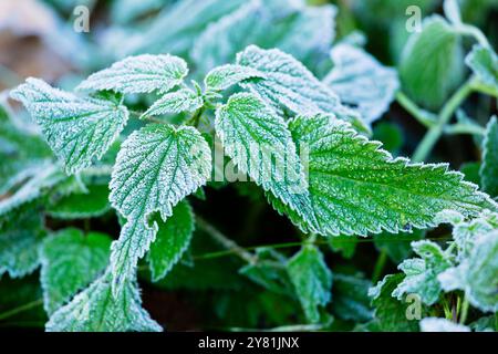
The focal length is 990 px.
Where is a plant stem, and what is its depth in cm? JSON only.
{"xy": [442, 122], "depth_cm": 51.5}
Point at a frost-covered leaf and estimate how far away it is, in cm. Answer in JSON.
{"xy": [153, 185], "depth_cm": 36.2}
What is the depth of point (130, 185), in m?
0.361
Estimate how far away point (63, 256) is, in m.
0.444
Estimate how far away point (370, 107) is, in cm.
47.6
